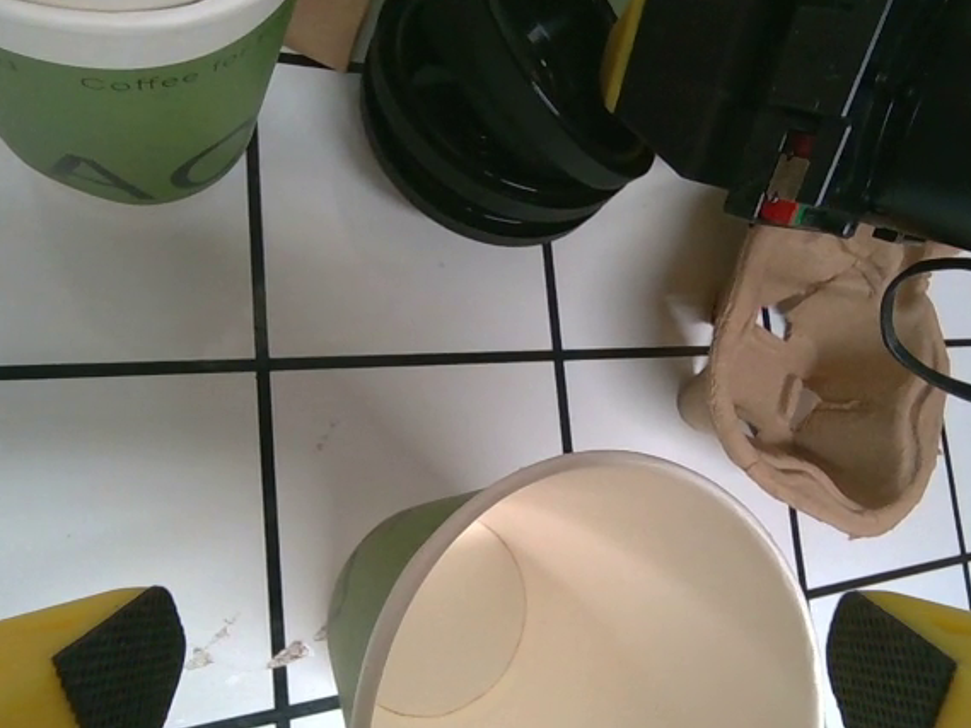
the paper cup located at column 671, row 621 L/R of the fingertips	right
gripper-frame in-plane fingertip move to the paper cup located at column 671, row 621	right 3.9 centimeters and down 4.7 centimeters
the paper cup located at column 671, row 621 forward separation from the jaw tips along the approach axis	4.6 centimeters
